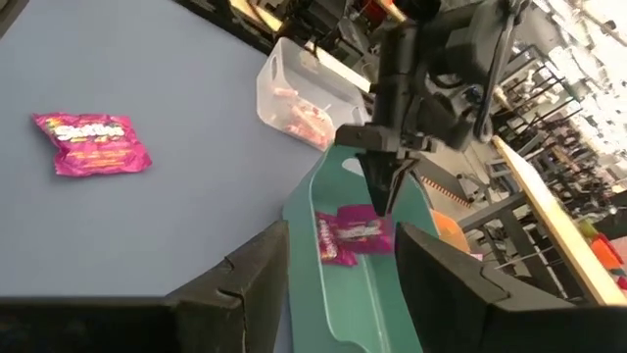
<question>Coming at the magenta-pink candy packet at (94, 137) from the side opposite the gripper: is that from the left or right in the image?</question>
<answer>left</answer>
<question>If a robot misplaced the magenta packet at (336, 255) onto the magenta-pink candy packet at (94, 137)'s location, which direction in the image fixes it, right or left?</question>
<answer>right</answer>
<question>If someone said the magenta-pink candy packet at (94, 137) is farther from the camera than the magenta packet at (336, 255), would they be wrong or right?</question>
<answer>wrong</answer>
